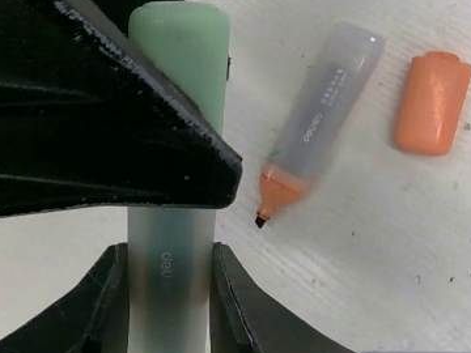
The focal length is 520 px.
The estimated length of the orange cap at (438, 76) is 1.7 in.
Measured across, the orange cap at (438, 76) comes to 0.9 in.
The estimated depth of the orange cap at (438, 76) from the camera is 8.2 in.
